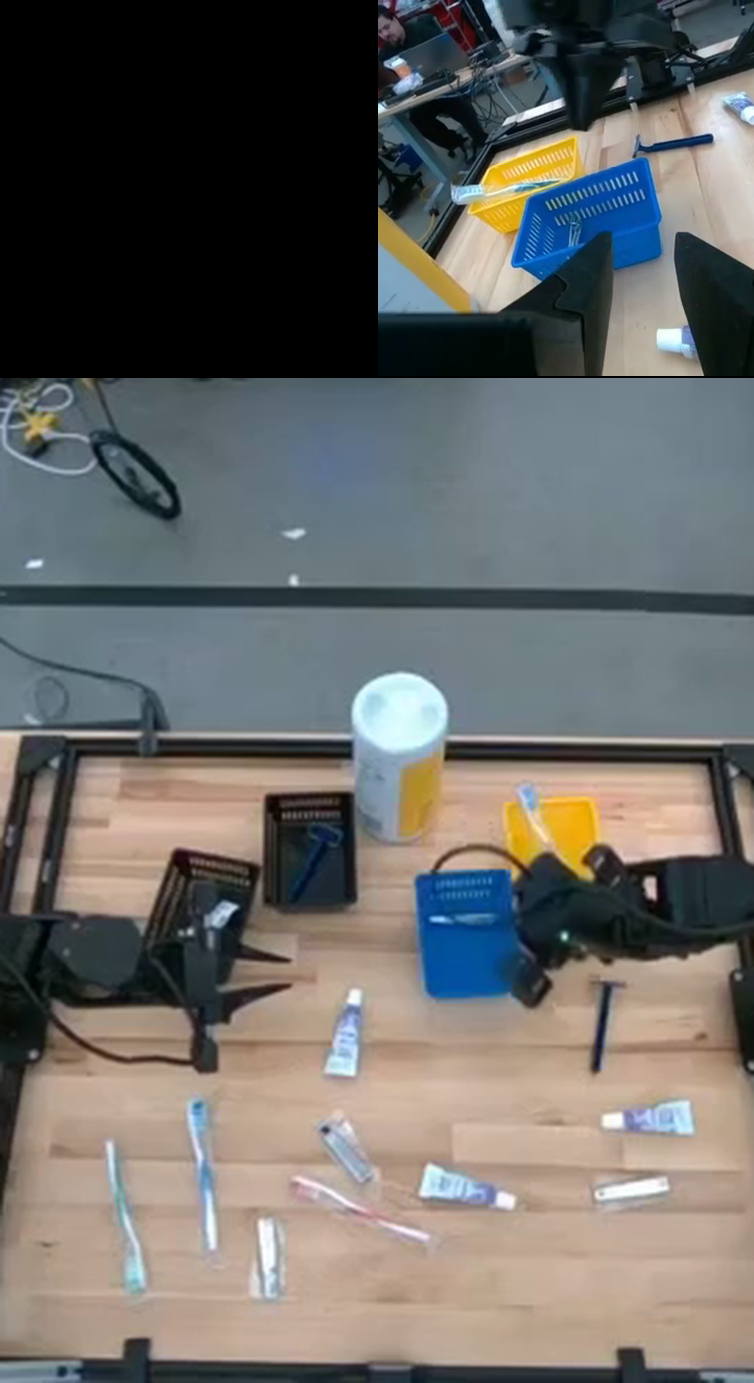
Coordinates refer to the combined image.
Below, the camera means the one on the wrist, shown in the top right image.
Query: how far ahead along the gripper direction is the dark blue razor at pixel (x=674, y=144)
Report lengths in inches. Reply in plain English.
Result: For the fingertips to be even with the dark blue razor at pixel (x=674, y=144), the arm must advance 14.8in.
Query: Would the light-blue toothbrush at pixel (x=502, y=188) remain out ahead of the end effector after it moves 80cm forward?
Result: no
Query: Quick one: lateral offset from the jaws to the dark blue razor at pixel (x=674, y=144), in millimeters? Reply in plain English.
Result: The sideways correction needed to align the end effector with the dark blue razor at pixel (x=674, y=144) is 74mm to the right.
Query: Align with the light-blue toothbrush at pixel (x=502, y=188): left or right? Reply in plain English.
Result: Relative to my fingers, the light-blue toothbrush at pixel (x=502, y=188) is on my left.
